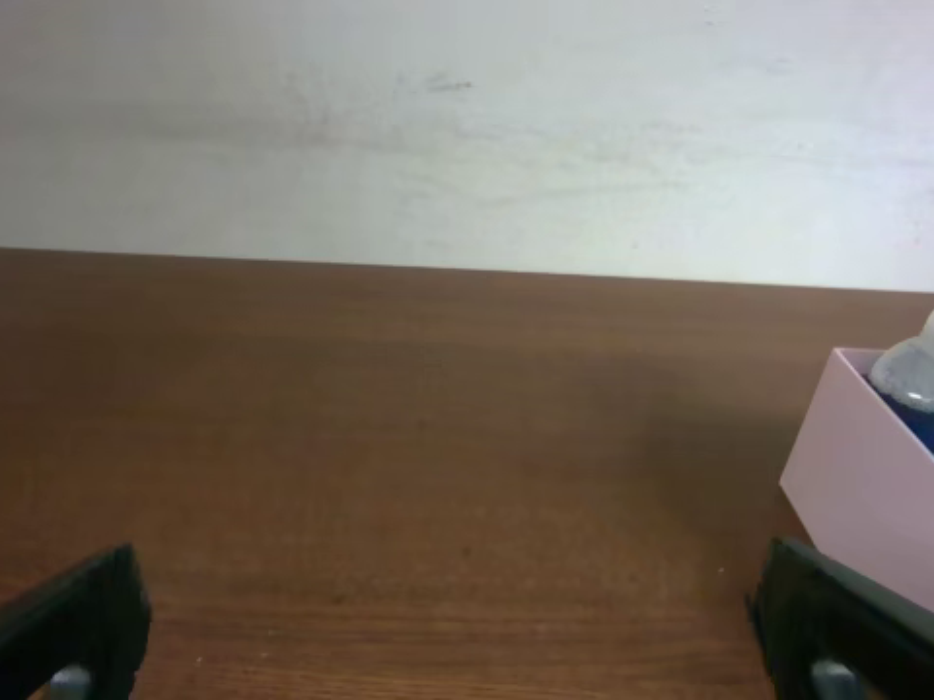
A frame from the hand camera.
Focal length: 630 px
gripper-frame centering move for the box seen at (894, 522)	right: 19 cm / down: 11 cm
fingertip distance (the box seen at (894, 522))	26 cm
